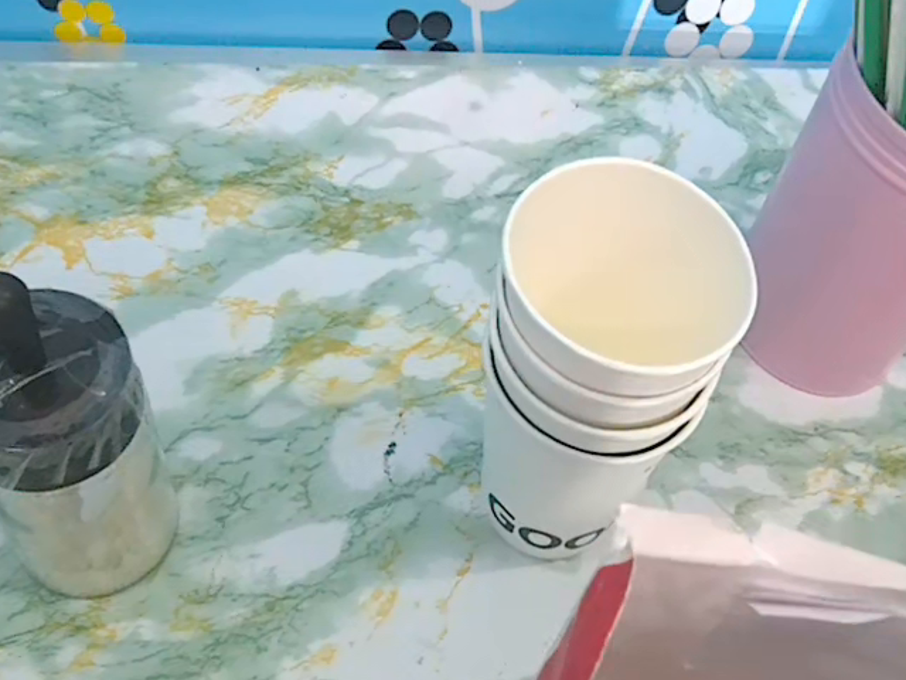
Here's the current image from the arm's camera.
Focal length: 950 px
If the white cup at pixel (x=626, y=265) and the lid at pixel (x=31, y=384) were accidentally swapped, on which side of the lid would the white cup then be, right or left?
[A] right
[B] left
[B]
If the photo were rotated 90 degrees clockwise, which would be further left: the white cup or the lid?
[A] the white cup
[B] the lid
[B]
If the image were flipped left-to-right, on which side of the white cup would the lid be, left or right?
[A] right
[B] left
[A]
